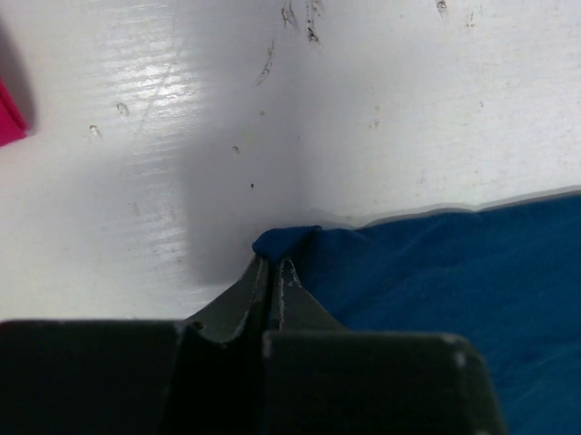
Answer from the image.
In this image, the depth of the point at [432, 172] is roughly 150 mm.
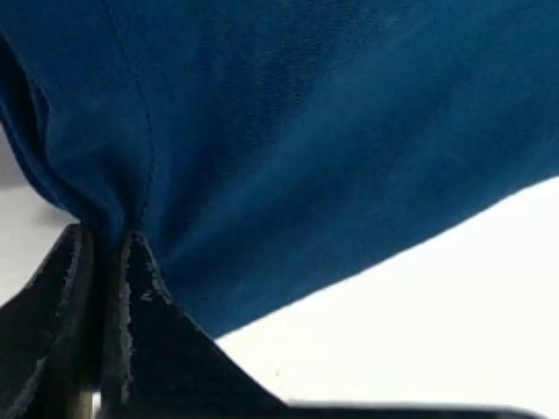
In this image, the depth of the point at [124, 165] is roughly 144 mm.
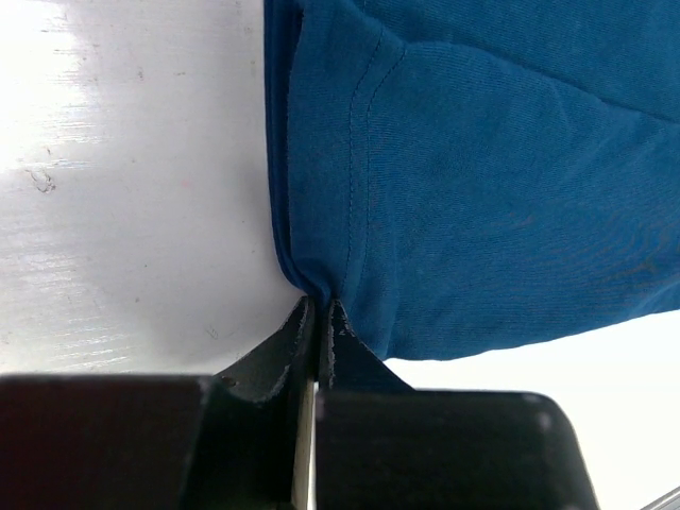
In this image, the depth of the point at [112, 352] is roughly 130 mm.
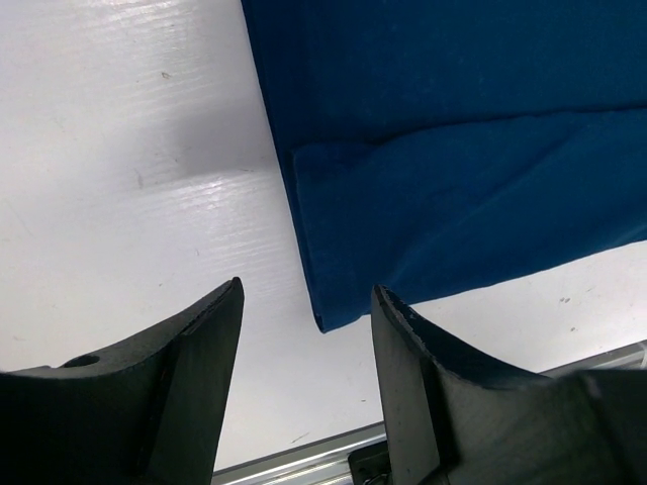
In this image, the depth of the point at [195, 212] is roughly 213 mm.
